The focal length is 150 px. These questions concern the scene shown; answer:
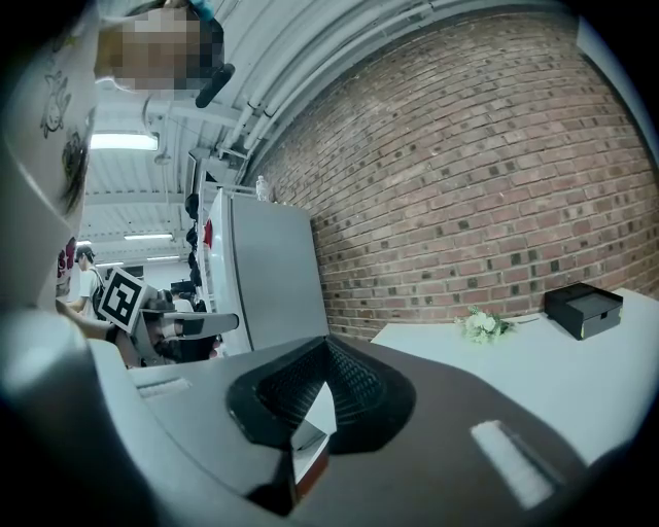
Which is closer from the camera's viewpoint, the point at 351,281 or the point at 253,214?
the point at 253,214

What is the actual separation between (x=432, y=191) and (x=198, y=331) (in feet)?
2.758

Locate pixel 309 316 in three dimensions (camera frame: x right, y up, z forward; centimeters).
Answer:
(-11.4, -32.1, 86.7)

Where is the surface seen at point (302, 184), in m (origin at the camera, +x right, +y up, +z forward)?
(-0.208, 0.596, 1.126)

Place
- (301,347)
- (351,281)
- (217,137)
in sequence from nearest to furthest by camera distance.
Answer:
(301,347), (351,281), (217,137)

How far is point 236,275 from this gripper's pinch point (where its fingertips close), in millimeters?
639

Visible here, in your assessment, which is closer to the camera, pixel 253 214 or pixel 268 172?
pixel 253 214

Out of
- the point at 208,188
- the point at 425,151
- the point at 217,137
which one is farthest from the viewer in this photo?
the point at 217,137

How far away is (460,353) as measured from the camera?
0.349m

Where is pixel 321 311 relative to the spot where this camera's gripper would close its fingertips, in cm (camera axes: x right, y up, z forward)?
(-3.8, -26.1, 83.6)

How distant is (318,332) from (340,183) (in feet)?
3.024

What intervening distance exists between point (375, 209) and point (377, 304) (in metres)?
0.500

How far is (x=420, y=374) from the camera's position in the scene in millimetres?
55

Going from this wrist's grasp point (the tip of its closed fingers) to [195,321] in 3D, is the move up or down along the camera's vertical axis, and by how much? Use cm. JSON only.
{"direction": "down", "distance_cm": 2.4}

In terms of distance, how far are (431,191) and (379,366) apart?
2.448 feet

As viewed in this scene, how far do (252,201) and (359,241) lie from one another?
602 mm

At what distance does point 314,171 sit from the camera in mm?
1025

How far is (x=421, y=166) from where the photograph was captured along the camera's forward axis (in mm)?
579

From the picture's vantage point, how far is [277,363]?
0.069 meters

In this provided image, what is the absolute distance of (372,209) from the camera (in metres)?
0.772

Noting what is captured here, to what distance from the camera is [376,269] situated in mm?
787

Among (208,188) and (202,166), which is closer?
(208,188)

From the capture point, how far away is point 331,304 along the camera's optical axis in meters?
1.022

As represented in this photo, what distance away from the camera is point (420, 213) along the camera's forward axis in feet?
2.017

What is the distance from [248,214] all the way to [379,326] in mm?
896

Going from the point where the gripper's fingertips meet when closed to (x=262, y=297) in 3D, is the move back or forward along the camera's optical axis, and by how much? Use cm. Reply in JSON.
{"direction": "forward", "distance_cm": 57.2}

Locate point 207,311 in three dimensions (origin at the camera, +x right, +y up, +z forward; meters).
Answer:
(-0.832, -0.344, 0.877)
